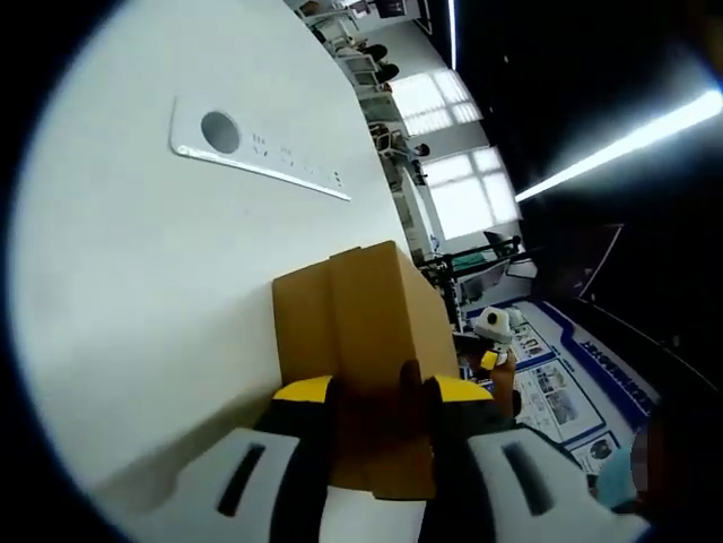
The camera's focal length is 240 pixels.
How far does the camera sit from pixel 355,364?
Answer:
0.118m
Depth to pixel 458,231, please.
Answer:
4.465m
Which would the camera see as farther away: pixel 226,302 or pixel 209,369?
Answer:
pixel 226,302
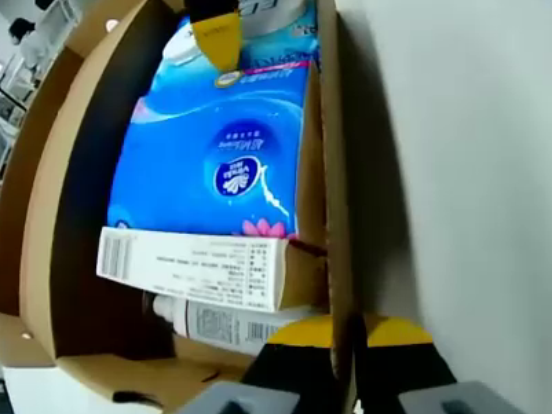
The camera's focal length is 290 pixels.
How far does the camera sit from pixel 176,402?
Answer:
0.105m
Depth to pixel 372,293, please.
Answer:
0.147m
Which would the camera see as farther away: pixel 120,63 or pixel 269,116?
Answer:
pixel 120,63
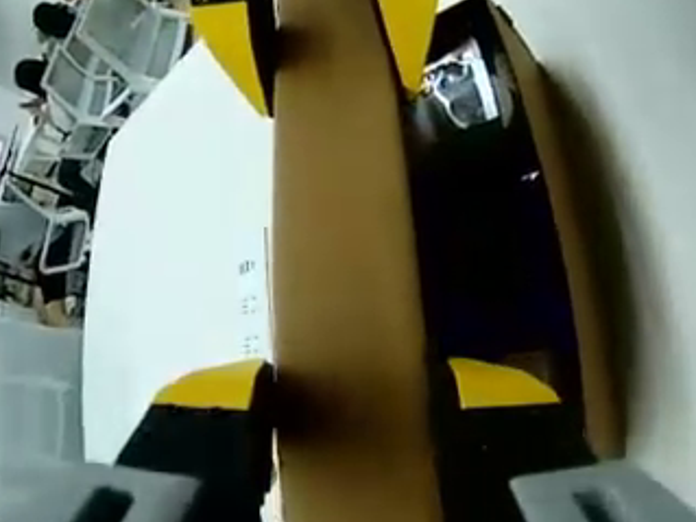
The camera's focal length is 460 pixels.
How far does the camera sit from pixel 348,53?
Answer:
0.149m
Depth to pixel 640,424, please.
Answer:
0.217m
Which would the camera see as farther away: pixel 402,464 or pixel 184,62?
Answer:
pixel 184,62
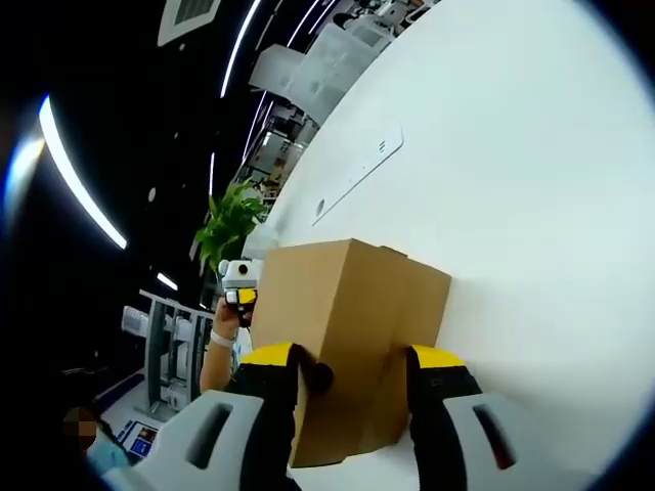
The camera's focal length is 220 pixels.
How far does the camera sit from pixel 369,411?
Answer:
0.106m
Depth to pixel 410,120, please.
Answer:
0.289m
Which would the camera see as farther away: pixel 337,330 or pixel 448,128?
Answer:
pixel 448,128
